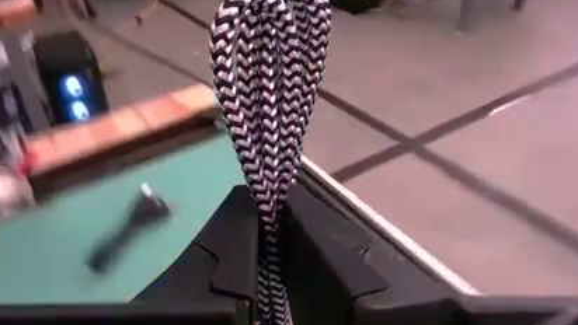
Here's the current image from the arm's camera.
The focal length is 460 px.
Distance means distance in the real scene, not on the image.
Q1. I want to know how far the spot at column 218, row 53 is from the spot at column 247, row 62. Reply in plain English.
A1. Going straight from the spot at column 218, row 53 to the spot at column 247, row 62 covers 0.6 cm.

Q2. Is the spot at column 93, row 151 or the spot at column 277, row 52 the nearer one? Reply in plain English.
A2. From the camera's viewpoint, the closer of the spot at column 93, row 151 and the spot at column 277, row 52 is the spot at column 277, row 52.

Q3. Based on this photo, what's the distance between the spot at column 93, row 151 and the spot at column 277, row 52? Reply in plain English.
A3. The spot at column 93, row 151 and the spot at column 277, row 52 are 62.9 cm apart.

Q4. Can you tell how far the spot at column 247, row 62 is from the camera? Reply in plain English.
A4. The spot at column 247, row 62 has a depth from the camera of 9.4 cm.

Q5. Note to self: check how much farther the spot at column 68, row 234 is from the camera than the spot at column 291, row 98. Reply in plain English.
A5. The range offset of the spot at column 68, row 234 beyond the spot at column 291, row 98 is 46.9 cm.

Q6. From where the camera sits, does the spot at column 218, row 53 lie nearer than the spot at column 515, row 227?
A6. yes

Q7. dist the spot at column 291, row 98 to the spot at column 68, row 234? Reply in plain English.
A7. The spot at column 291, row 98 and the spot at column 68, row 234 sit about 55.8 cm from each other.

